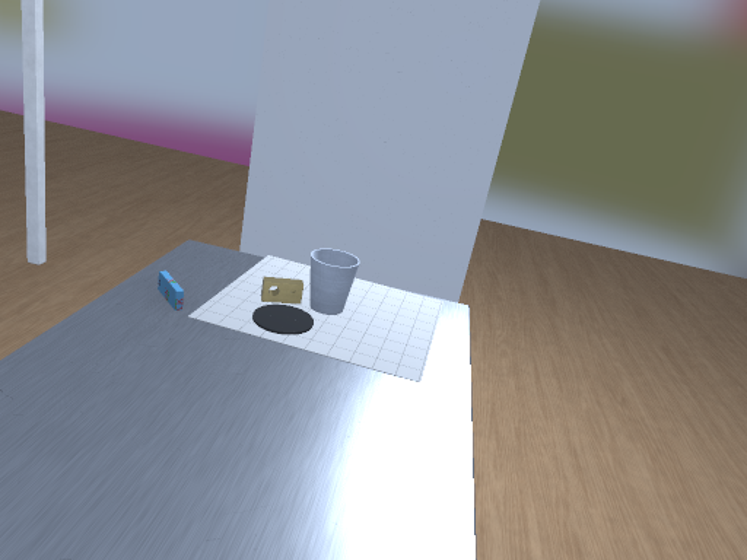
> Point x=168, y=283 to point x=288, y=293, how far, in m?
0.178 m
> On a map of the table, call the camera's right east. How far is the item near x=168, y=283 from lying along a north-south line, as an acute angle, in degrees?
41°
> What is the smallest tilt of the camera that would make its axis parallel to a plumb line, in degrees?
69°
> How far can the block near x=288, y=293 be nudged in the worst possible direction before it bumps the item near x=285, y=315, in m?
0.014 m
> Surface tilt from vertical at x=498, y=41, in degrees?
0°
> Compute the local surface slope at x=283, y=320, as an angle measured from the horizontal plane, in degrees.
0°
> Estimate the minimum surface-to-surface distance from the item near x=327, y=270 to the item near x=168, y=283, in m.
0.189 m
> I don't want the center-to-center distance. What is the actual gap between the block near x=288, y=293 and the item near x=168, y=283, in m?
0.123 m
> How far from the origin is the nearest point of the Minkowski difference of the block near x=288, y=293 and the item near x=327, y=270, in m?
0.010 m
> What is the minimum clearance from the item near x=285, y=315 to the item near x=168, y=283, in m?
0.098 m
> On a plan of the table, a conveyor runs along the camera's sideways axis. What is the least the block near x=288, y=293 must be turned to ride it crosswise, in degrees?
72°
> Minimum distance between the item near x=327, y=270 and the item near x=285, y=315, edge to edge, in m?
0.020 m
